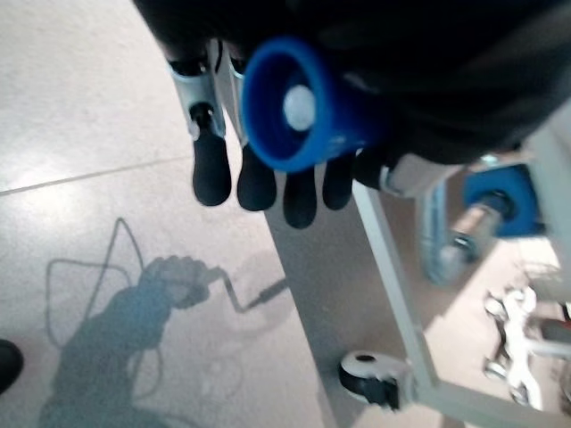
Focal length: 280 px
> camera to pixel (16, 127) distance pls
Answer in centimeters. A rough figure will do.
The camera is 38 cm from pixel (16, 127).
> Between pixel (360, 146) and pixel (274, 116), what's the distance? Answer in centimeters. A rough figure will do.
My estimate is 3 cm.
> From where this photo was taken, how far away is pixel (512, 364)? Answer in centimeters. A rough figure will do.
That's 105 cm.
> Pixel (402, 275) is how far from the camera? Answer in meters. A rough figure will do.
About 0.50 m.
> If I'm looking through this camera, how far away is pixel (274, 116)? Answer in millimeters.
That's 89 mm.
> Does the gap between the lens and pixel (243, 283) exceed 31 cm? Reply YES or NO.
YES.
